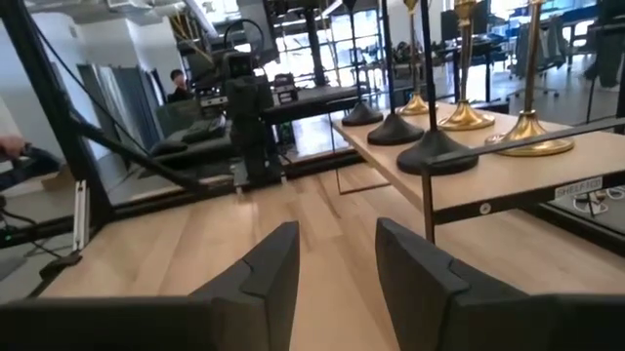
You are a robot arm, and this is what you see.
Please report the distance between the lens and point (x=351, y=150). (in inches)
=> 32.7 inches
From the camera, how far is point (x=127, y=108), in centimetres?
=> 483.1 centimetres
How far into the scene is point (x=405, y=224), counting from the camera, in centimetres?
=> 47.8 centimetres
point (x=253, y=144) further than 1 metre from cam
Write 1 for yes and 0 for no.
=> 0
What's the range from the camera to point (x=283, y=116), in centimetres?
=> 104.8 centimetres
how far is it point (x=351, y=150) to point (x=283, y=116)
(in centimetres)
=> 31.9 centimetres
